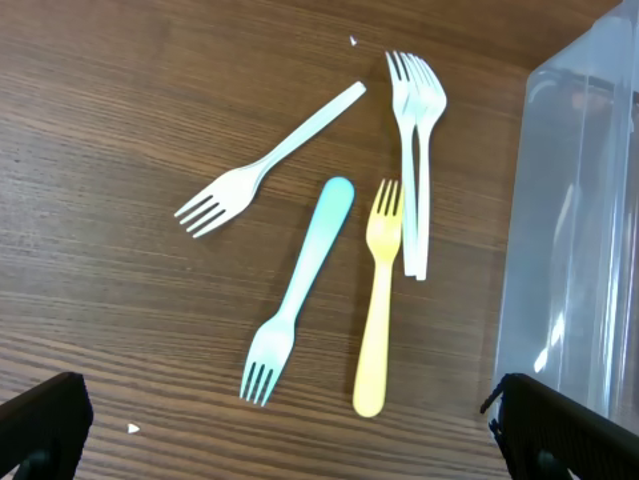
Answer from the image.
**Question:** is it lined up with the yellow fork located at column 385, row 214 within 4 cm or not
**Answer:** nope

**Question:** Is the robot's tool lined up with the white fork located at column 222, row 199, allowing 2 cm of error?
**Answer:** nope

